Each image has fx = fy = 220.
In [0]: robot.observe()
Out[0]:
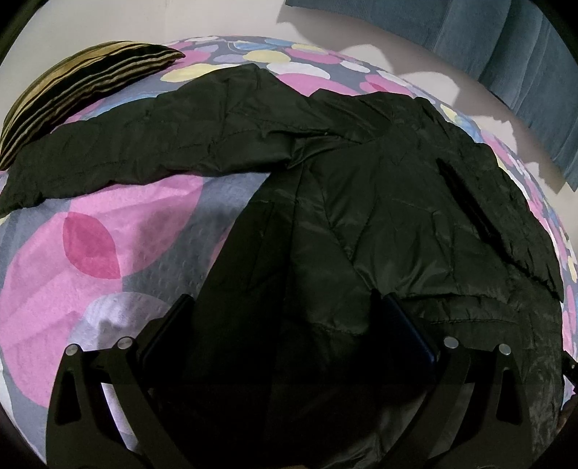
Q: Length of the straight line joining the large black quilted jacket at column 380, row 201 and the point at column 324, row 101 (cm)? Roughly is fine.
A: 16 centimetres
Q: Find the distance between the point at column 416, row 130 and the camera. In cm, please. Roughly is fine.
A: 24 centimetres
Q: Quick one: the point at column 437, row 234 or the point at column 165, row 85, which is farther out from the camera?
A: the point at column 165, row 85
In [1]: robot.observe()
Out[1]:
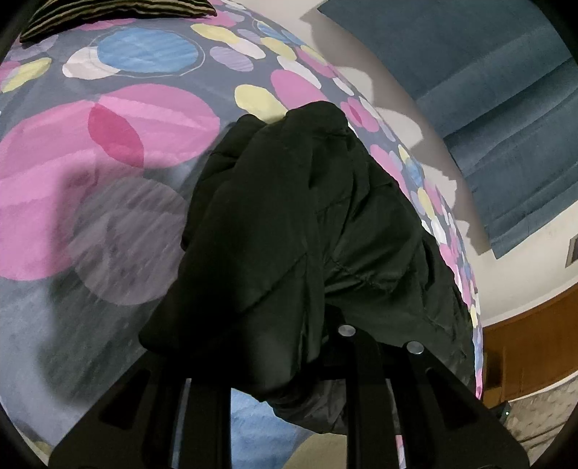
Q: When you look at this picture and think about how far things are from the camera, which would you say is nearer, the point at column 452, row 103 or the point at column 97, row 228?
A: the point at column 97, row 228
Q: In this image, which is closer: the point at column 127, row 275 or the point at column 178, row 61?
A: the point at column 127, row 275
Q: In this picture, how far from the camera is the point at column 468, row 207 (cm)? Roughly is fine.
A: 89 centimetres
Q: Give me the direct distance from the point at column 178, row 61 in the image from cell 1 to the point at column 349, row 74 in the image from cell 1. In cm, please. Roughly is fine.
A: 72 centimetres
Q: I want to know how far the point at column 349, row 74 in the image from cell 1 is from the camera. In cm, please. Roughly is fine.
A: 66 centimetres
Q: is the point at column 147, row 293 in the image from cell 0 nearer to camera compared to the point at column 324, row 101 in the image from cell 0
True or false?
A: true
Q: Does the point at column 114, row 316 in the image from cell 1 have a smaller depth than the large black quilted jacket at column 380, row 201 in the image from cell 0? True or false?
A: true
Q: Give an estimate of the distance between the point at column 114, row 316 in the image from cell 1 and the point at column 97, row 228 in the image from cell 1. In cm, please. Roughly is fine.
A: 5 centimetres
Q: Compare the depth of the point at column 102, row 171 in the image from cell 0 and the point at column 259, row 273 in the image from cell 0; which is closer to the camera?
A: the point at column 259, row 273 in the image from cell 0
